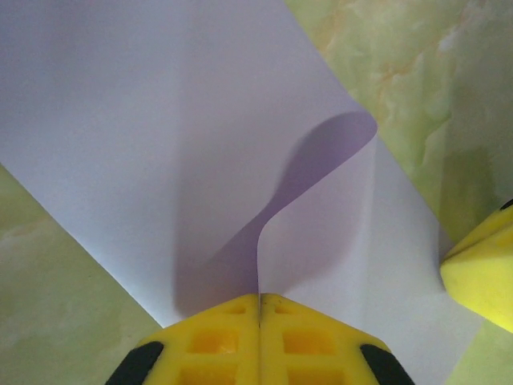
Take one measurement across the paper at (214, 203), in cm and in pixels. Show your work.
True size ≈ 9.8 cm
Endpoints: (126, 288), (338, 84)
Size in pixels = √((338 - 126)² + (288 - 84)²) = 294 px
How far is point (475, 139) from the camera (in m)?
0.136
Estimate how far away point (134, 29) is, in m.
0.093
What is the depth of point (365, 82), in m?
0.119
